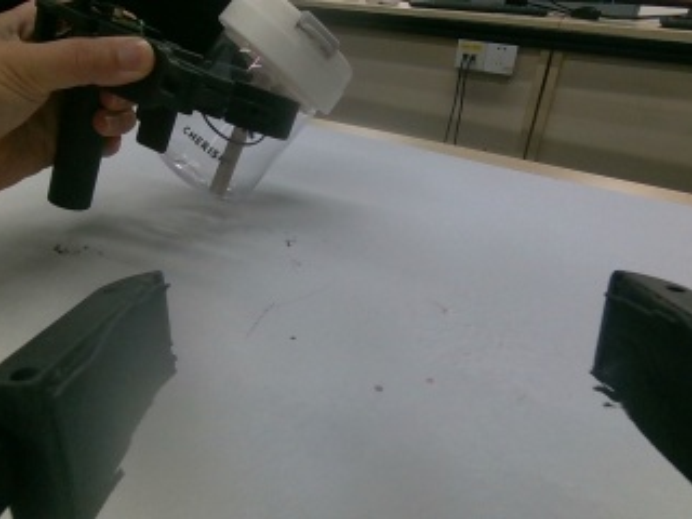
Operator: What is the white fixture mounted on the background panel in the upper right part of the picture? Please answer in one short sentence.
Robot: It is an electrical power outlet.
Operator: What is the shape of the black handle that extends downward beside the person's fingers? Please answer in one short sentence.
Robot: The black handle is cylindrical.
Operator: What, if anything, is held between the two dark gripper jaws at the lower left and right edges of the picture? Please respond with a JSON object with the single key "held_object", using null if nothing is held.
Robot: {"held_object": null}
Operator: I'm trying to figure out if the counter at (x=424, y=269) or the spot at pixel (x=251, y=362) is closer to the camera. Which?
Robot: The spot at pixel (x=251, y=362) sits closer.
